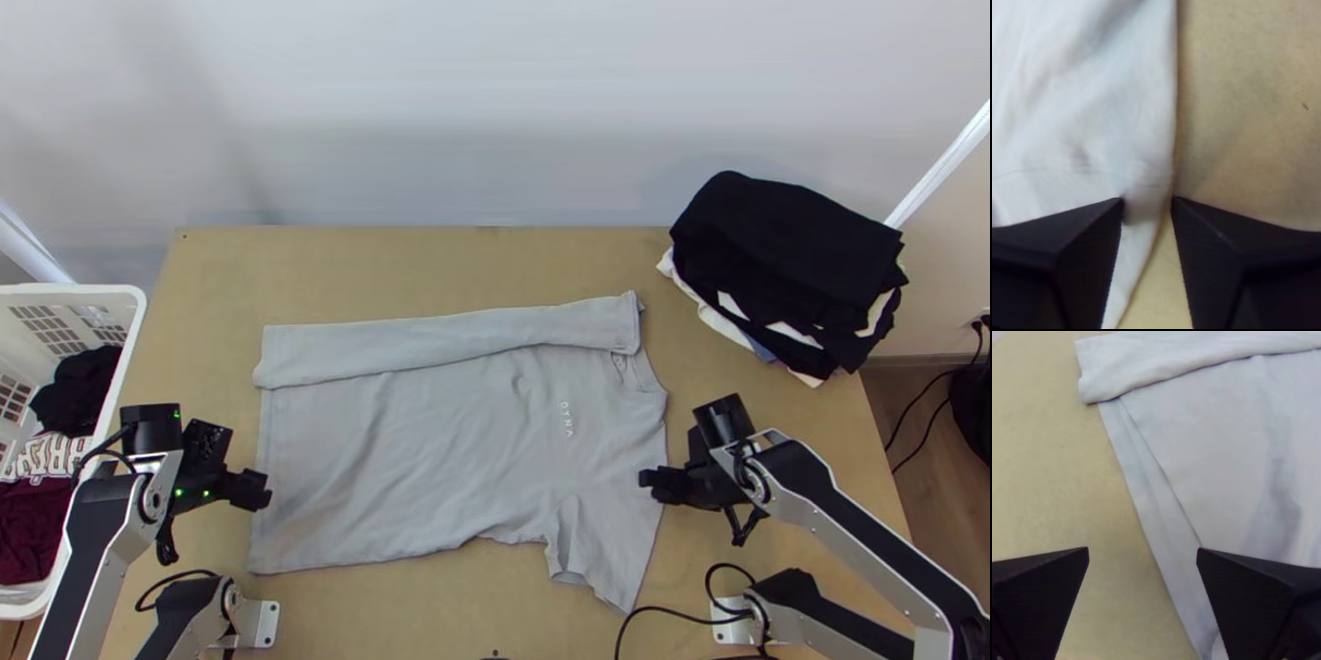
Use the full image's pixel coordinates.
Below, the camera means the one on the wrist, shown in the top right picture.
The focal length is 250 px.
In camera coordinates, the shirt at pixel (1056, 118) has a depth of 0.124 metres.
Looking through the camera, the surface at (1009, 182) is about 0.143 metres away.
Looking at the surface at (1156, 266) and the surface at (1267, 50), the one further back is the surface at (1156, 266).
